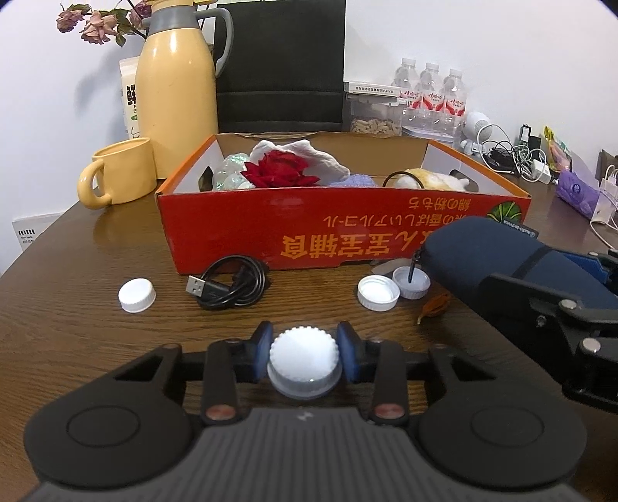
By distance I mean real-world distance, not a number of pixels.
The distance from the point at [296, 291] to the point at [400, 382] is 14.2 cm.
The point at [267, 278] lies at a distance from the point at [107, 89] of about 74.7 cm.
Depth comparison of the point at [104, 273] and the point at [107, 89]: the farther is the point at [107, 89].
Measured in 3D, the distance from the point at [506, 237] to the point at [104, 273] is 31.0 cm.
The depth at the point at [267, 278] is 20.7 cm.
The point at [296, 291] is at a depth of 21.0 cm.
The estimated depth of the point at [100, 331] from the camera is 16.6 cm.
